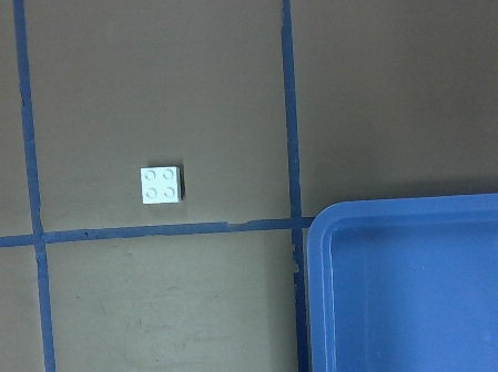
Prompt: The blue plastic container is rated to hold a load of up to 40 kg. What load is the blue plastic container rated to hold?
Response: The blue plastic container is rated to hold up to 40 kg.

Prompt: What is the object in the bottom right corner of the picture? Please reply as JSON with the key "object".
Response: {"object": "blue tray"}

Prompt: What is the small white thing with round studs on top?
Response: A toy building brick

Prompt: I'm wondering whether the block at x=162, y=184 is less wide than 2 centimeters. Write 1 for yes and 0 for no.
Response: 0

Prompt: How far is the tray at x=459, y=338 from where the picture was taken in cm?
Response: ~48.2 centimeters

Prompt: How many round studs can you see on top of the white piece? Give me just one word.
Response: Four

